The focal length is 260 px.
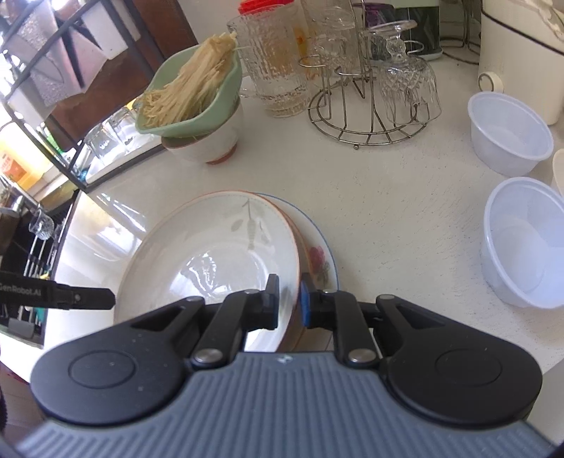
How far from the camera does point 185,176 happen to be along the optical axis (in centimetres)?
35.6

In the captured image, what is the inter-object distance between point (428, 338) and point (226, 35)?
0.318m

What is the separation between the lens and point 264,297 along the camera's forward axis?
100 millimetres

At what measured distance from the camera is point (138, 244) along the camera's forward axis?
31.1 cm

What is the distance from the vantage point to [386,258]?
0.215 metres

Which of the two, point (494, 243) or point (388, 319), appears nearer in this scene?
point (388, 319)

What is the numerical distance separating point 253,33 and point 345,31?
0.372 feet

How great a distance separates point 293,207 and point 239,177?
0.125 m

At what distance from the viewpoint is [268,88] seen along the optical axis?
13.01 inches

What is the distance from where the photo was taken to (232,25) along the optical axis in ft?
0.820

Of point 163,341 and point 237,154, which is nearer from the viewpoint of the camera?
point 163,341

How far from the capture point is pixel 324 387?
0.148ft

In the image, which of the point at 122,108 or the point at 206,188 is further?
the point at 122,108

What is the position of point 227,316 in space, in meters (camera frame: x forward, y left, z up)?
(0.075, 0.018, -0.031)

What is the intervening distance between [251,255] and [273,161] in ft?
0.538

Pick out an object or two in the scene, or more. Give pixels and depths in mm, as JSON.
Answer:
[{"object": "blue-rimmed flowered plate", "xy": [323, 262], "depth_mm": 192}]

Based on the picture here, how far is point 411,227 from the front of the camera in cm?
22.4

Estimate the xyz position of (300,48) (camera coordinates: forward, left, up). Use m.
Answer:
(0.303, -0.019, 0.230)
